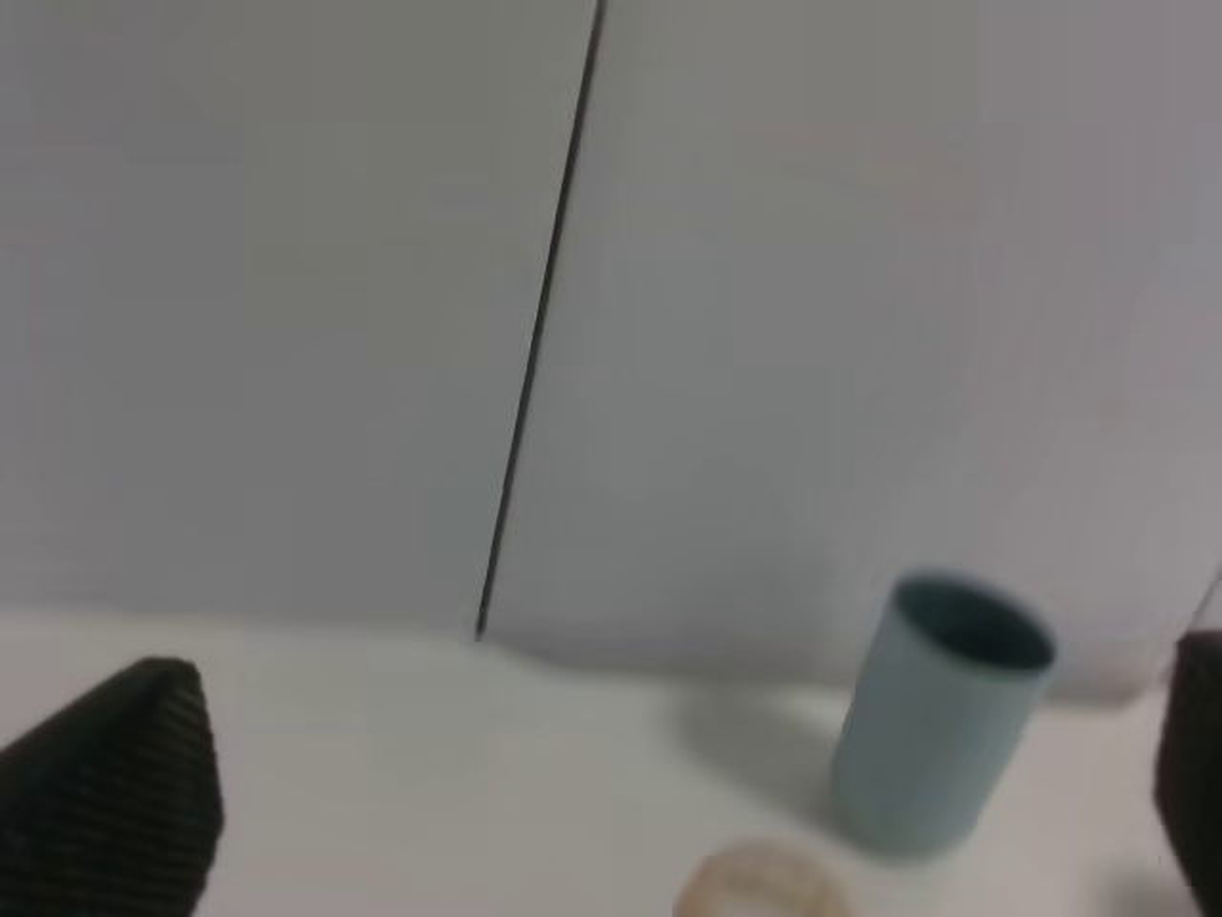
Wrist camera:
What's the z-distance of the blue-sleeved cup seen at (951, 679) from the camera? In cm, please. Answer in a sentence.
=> It's roughly 45.5 centimeters from the lens.
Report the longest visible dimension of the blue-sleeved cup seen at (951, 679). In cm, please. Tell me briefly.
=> Looks like 11.9 centimeters.
